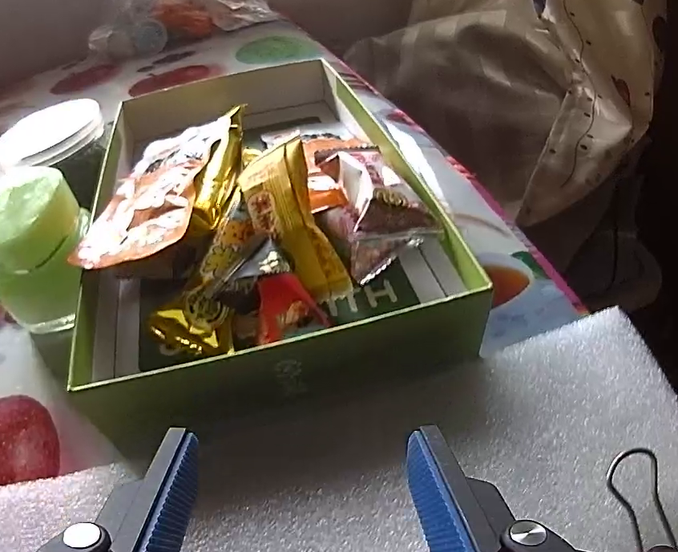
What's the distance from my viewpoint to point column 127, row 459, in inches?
6.3
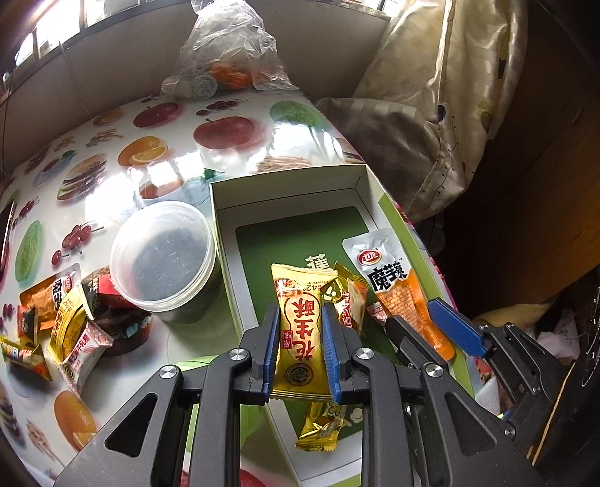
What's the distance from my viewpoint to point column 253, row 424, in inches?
5.0
